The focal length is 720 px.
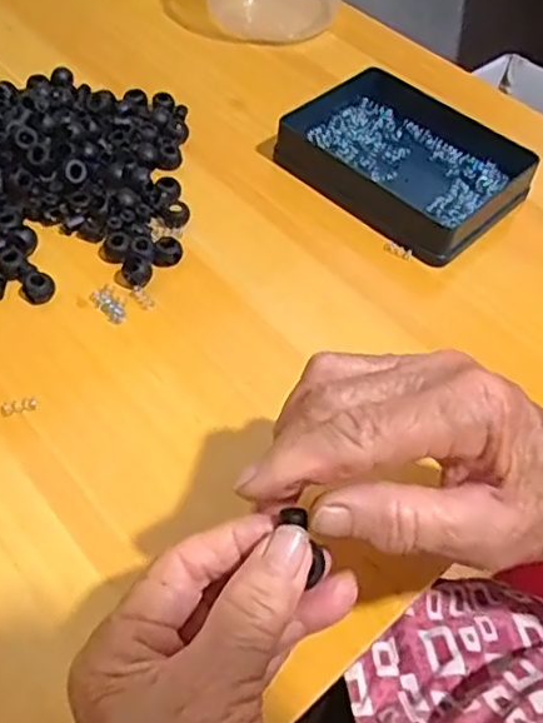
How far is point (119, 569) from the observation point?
32.1 centimetres

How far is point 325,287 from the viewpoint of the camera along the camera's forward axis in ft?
1.425

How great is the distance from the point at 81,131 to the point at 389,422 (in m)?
0.323

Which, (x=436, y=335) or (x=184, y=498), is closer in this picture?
(x=184, y=498)

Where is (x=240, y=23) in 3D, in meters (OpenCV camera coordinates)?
(-0.026, -0.294, 0.606)

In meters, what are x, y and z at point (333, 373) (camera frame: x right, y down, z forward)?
(0.023, 0.004, 0.274)

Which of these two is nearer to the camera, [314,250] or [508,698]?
[508,698]

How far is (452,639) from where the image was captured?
367 millimetres

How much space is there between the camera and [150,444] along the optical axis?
1.186ft

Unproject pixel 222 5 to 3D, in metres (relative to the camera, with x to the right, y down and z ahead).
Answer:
(-0.042, -0.305, 0.598)

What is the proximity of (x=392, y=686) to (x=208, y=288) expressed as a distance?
0.751ft

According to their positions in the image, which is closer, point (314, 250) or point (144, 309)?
point (144, 309)

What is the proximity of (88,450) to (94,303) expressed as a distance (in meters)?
0.095

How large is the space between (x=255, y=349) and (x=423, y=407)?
171 millimetres

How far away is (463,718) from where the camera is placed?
30.7 cm

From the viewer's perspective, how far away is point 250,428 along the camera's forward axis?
1.211ft

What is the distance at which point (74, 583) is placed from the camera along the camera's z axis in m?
0.317

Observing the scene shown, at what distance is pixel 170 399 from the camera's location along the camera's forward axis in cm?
37.8

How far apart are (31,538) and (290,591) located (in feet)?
0.474

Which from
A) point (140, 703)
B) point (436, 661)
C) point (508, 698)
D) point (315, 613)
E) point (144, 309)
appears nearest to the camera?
point (140, 703)

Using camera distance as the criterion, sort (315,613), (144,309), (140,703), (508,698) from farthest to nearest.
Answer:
1. (144,309)
2. (508,698)
3. (315,613)
4. (140,703)

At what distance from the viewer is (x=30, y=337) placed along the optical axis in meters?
0.394

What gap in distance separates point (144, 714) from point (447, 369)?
5.83 inches
